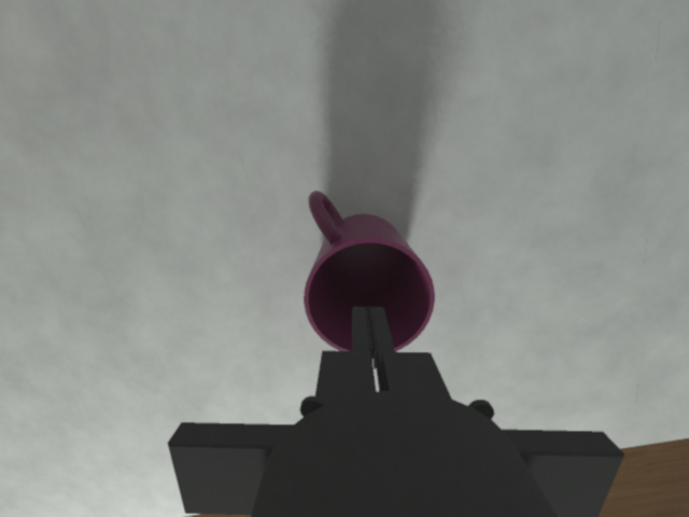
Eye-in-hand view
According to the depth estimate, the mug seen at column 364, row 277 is 0.284 m from the camera.
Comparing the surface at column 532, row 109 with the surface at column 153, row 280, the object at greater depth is the surface at column 153, row 280.
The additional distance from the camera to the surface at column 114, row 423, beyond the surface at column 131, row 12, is 0.137 m.
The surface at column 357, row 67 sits 0.231 m from the camera.
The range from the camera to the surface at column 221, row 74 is 0.235 m.
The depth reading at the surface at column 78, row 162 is 0.261 m.
